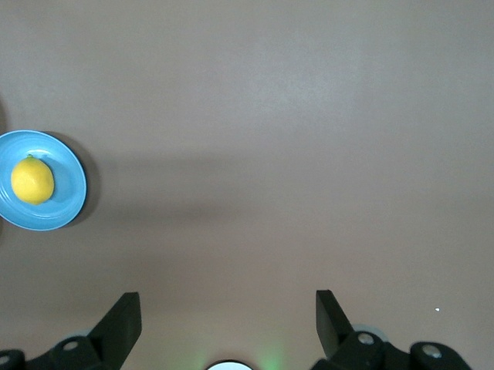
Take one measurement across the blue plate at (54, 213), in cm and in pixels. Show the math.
Actual size ~ 19.2 cm
Opposite edges: (43, 133), (43, 230)
Size in pixels = 230 - 133 = 97 px
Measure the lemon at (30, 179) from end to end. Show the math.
Actual size ~ 8.2 cm
Opposite edges: (19, 162), (45, 200)
Size in pixels = sqrt((45 - 19)**2 + (200 - 162)**2) = 46 px
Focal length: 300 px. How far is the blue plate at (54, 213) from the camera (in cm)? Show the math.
Depth = focal length * actual size / size in pixels = 300 * 19.2 / 97 = 59.4 cm
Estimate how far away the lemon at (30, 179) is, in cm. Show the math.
Depth = focal length * actual size / size in pixels = 300 * 8.2 / 46 = 53.5 cm
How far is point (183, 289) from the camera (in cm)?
65.5
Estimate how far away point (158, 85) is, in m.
0.558
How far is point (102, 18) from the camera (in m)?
0.531
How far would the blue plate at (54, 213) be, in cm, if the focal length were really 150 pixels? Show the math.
Depth = focal length * actual size / size in pixels = 150 * 19.2 / 97 = 29.7 cm
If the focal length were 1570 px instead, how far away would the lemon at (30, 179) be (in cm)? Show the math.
Depth = focal length * actual size / size in pixels = 1570 * 8.2 / 46 = 279.9 cm
